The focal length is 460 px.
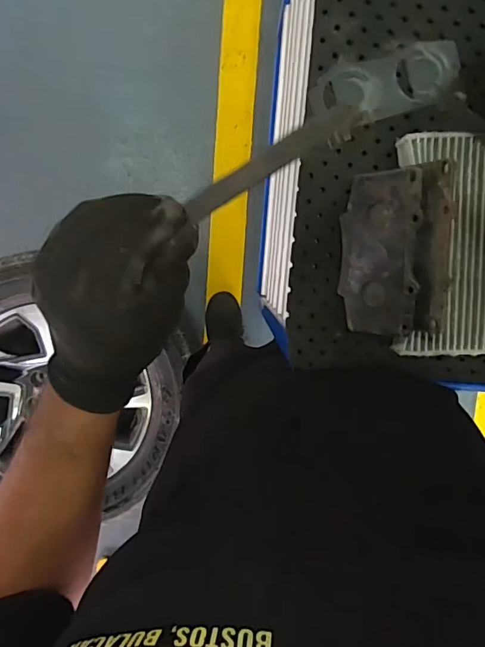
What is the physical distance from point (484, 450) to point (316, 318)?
0.182 meters

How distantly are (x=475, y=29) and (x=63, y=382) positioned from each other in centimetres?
43.8

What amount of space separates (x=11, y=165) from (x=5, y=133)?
0.091 m

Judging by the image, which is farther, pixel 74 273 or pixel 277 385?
pixel 277 385

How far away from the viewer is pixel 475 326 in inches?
15.80

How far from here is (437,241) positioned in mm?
358

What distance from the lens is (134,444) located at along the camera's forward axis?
1.176 metres

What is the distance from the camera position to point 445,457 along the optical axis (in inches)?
15.22

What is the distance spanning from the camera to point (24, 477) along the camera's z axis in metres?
0.323

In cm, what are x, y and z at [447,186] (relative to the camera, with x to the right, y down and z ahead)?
(15.6, -10.4, 34.7)

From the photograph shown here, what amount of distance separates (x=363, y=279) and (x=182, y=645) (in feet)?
0.984

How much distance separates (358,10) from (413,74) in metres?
0.072

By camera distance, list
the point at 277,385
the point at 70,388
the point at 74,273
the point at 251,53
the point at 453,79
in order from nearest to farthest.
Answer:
1. the point at 74,273
2. the point at 70,388
3. the point at 453,79
4. the point at 277,385
5. the point at 251,53

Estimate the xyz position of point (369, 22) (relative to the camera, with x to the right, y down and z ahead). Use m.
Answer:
(0.109, -0.259, 0.393)

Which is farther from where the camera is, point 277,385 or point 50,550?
point 277,385

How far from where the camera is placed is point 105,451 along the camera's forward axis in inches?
13.44

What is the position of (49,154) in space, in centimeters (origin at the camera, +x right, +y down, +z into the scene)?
(-58.5, -51.1, 138.4)

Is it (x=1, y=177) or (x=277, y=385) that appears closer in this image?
(x=277, y=385)

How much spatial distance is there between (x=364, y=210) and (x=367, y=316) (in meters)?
0.091

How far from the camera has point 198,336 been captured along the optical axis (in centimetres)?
137.8

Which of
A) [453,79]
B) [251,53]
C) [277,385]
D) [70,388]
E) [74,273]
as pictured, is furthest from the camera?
[251,53]

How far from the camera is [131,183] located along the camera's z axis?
1.387 metres

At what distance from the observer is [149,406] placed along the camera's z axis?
1176mm
